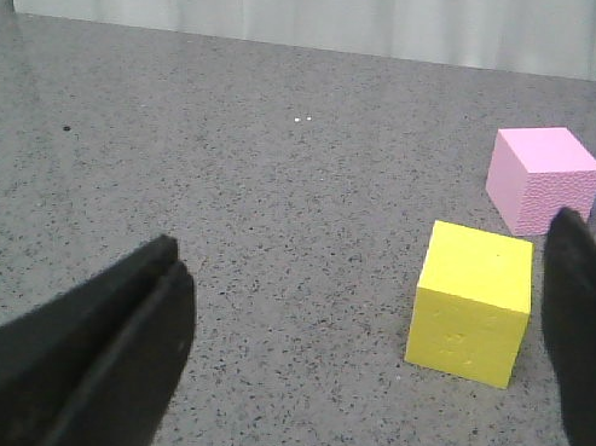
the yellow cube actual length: 8.2 centimetres
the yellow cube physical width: 5.8 centimetres
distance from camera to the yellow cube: 31.7 centimetres
